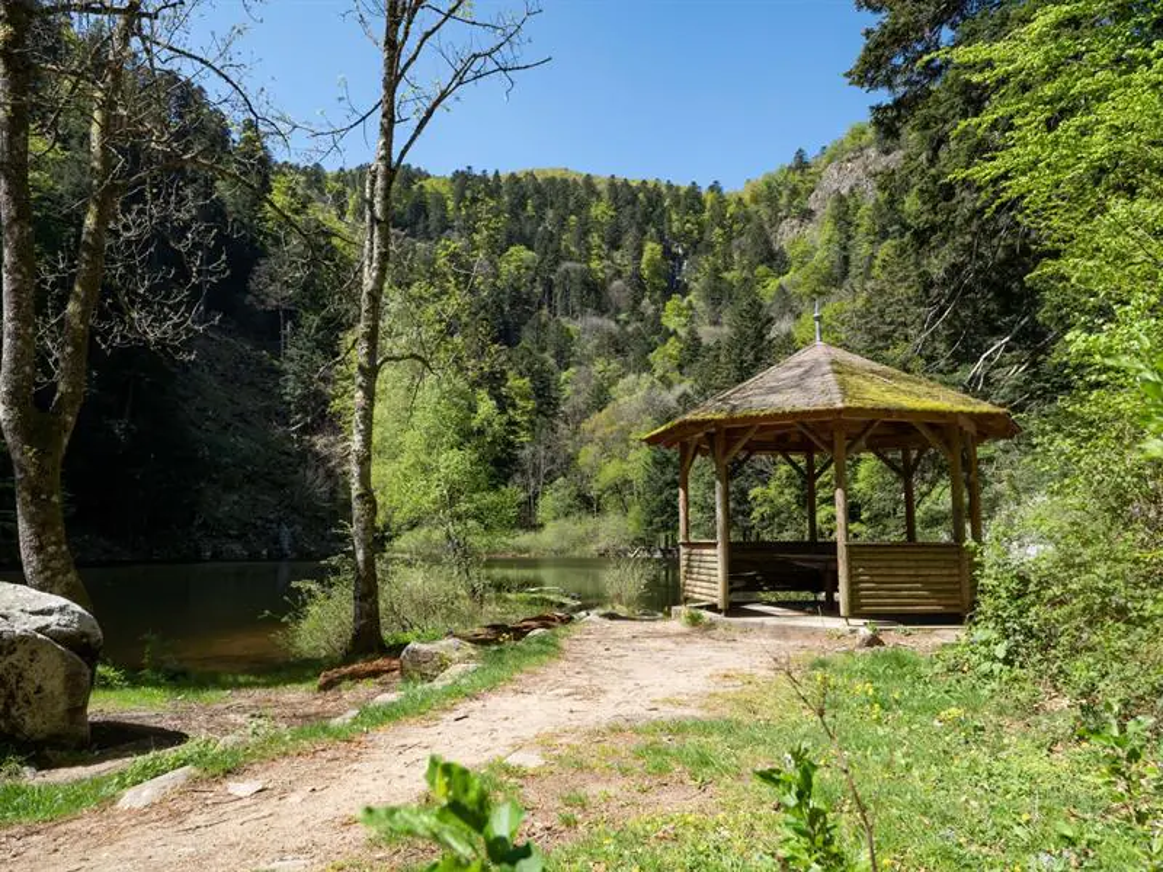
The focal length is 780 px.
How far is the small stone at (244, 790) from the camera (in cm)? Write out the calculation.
Endpoints: (226, 791), (266, 787)
Real size: about 25.2 cm
Apparent size = sqrt((266 - 226)^2 + (791 - 787)^2) = 40 px
Depth = focal length * real size / apparent size = 780 * 25.2 / 40 = 491.4 cm
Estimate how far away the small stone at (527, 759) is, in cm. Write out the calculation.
Endpoints: (505, 757), (544, 764)
Real size: about 25.4 cm
Apparent size = sqrt((544 - 505)^2 + (764 - 757)^2) = 40 px
Depth = focal length * real size / apparent size = 780 * 25.4 / 40 = 495.3 cm
